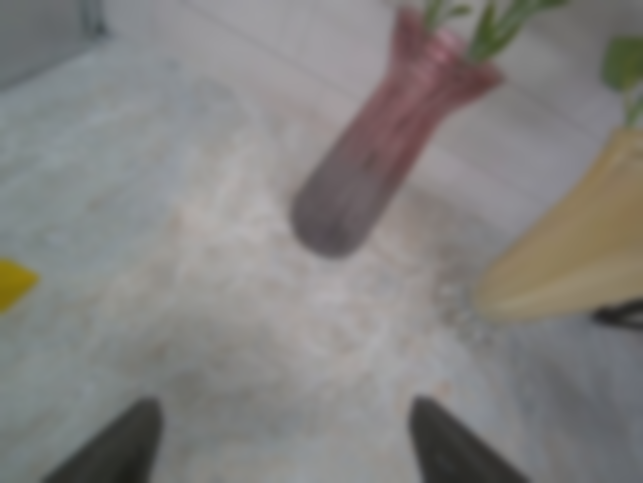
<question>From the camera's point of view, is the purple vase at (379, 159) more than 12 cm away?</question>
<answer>Yes</answer>
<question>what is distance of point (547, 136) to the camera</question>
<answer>54.7 cm</answer>
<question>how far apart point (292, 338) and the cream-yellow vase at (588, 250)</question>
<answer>26.6 cm</answer>
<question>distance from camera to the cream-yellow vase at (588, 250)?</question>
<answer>26.2 cm</answer>
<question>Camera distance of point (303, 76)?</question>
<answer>50.1 cm</answer>
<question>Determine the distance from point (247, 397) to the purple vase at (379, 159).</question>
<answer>23.0 cm</answer>
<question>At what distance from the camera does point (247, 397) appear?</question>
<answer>20.6 cm</answer>
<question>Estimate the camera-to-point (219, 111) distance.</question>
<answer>41.9 cm</answer>
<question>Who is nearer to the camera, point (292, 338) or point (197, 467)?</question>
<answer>Point (197, 467)</answer>
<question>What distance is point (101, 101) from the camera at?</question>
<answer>31.7 cm</answer>
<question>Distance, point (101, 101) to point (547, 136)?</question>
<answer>71.7 cm</answer>
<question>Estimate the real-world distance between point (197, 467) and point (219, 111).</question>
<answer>42.7 cm</answer>
